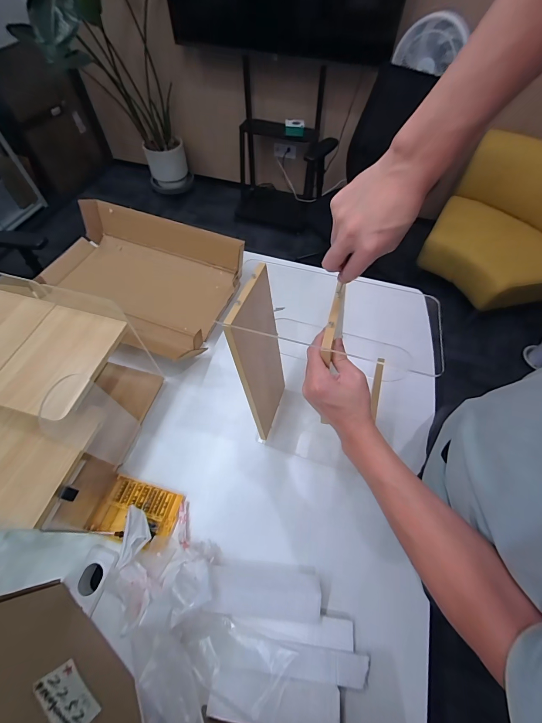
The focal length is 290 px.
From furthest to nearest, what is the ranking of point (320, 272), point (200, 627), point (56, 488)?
point (320, 272)
point (200, 627)
point (56, 488)

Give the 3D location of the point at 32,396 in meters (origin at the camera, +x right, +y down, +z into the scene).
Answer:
(-0.374, 0.055, 0.455)

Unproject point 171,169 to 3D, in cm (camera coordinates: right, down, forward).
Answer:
(-77.7, -150.4, 227.0)

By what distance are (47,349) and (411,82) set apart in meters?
1.791

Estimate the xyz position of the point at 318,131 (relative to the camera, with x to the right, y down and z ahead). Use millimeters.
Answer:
(308, -1497, 1887)

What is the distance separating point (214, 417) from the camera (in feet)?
2.348

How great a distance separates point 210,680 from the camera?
0.459 metres

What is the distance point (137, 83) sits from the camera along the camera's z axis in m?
1.805

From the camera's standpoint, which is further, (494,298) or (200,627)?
(494,298)

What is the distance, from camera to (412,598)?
568 mm

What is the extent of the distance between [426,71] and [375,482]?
182.8 cm

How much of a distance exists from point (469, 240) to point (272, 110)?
1.490 m

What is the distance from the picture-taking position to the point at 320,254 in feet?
6.719

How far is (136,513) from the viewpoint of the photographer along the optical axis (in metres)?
0.577

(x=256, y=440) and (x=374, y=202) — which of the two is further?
(x=256, y=440)

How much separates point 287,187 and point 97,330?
2.368 metres

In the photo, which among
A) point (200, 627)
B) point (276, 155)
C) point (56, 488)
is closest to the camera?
point (56, 488)

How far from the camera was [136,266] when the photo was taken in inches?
38.28

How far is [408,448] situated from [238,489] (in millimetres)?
402

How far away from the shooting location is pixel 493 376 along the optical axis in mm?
1524

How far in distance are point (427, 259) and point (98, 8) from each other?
219.3 centimetres

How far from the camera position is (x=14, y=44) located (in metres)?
1.623

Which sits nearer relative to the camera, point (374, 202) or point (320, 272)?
point (374, 202)
